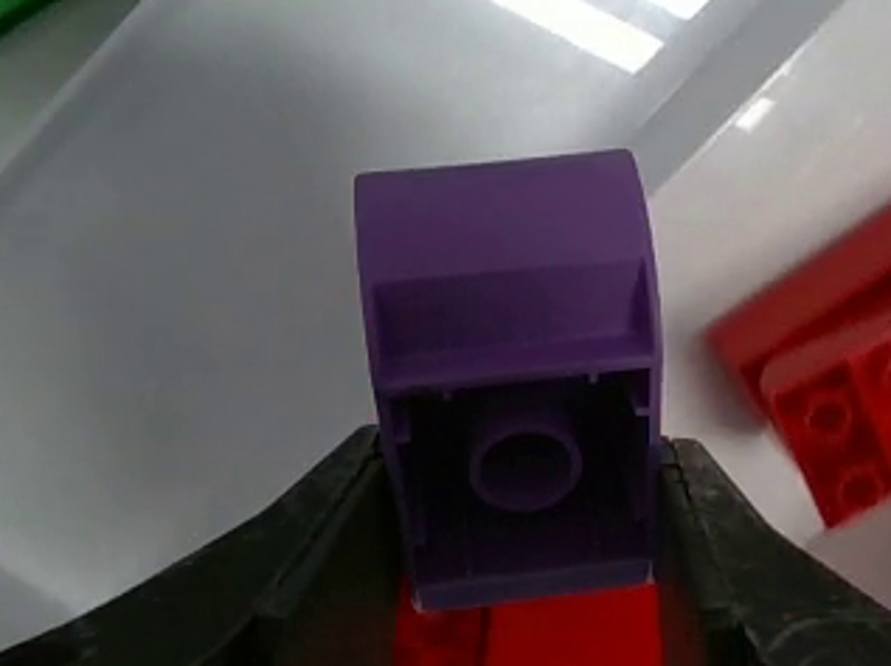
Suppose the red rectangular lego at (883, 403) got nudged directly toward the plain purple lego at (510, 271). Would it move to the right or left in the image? left
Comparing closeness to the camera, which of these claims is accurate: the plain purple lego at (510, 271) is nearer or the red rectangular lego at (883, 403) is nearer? the plain purple lego is nearer
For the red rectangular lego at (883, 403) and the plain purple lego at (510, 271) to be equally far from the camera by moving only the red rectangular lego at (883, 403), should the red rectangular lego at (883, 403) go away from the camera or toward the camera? toward the camera
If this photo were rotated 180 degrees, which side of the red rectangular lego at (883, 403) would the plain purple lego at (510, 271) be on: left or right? right
